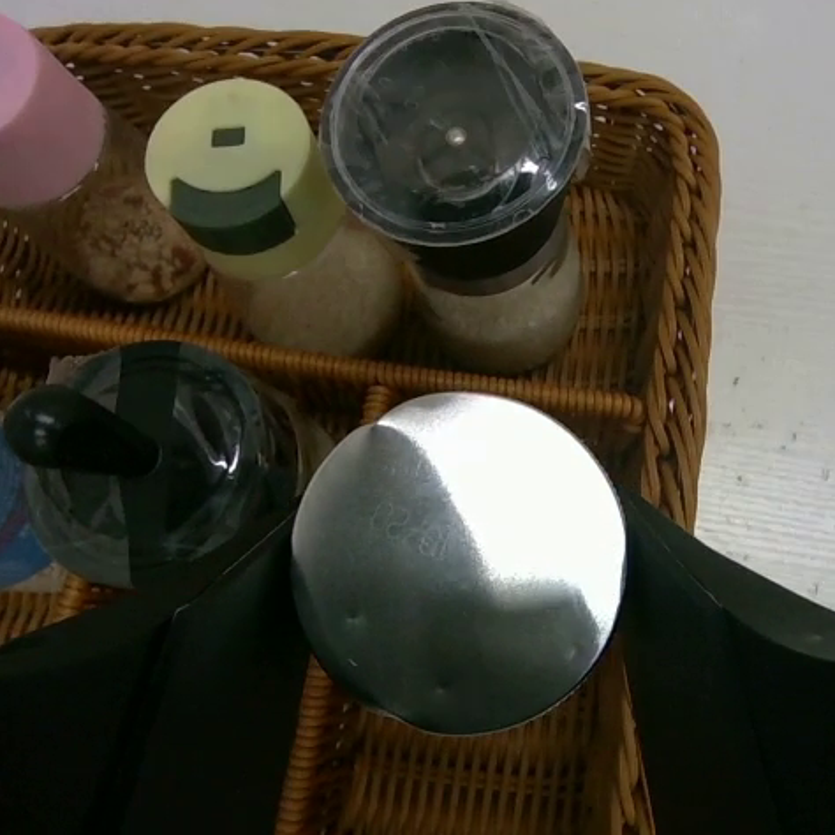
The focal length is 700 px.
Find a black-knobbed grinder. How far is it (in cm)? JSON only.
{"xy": [133, 457], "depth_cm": 15.3}
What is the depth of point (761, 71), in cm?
31.9
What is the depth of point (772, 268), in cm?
29.4
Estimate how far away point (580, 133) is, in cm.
15.5
